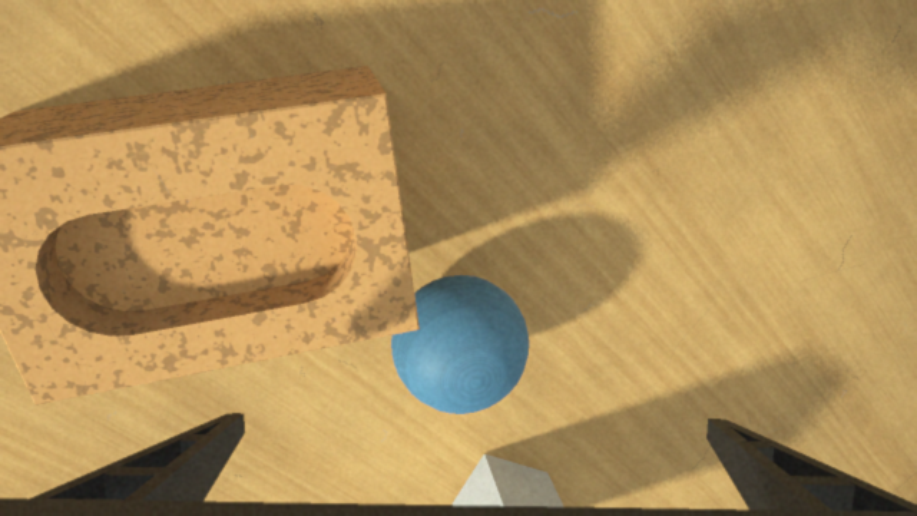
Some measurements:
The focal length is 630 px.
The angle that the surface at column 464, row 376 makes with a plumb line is 79 degrees.
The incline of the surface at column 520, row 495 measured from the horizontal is 90 degrees.
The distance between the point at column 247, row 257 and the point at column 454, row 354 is 6.1 centimetres.
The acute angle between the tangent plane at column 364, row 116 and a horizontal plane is 0 degrees.
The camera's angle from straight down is 27 degrees.
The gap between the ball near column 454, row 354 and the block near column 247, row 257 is 0.6 centimetres.
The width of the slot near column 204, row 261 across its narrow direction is 3.0 centimetres.
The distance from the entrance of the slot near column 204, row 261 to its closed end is 1.2 centimetres.
